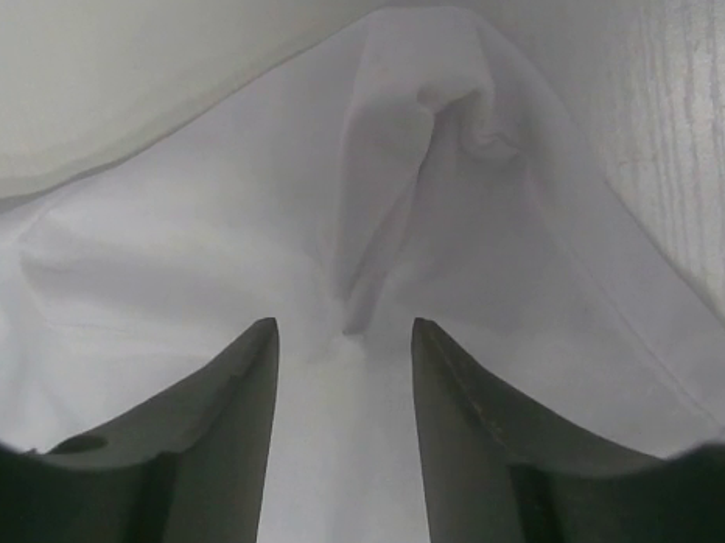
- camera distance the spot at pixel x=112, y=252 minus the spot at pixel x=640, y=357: 4.3 centimeters
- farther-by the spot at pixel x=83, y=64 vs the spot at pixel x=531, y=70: 3.8 centimeters
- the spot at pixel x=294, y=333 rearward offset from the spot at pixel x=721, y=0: 7.1 centimeters
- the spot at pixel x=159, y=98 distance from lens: 18.9 centimeters
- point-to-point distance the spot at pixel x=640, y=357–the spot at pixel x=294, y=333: 10.9 centimeters
